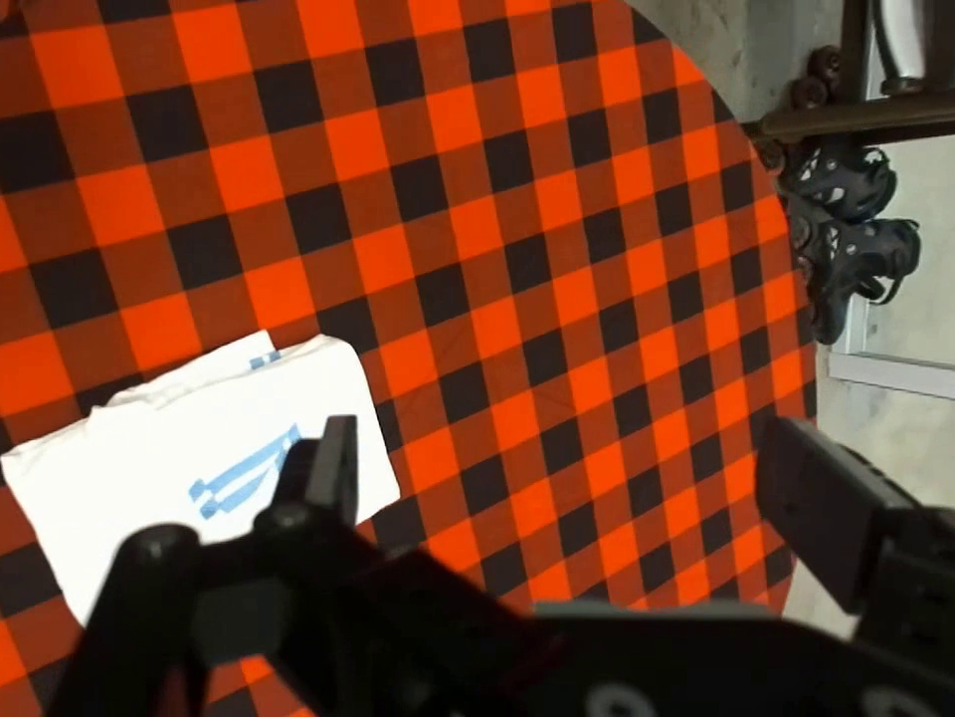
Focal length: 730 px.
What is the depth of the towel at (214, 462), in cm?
45.8
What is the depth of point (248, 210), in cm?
47.0
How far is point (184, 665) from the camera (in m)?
0.09
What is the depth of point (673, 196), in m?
0.62
